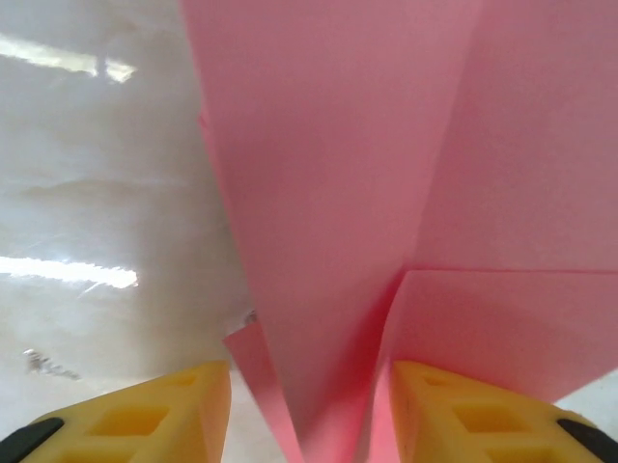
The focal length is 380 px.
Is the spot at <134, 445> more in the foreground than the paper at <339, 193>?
yep
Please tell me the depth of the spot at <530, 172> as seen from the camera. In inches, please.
3.1 inches
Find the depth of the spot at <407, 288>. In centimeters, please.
8.7 centimeters
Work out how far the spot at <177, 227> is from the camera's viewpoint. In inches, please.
3.2 inches
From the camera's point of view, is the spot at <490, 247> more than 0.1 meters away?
nope
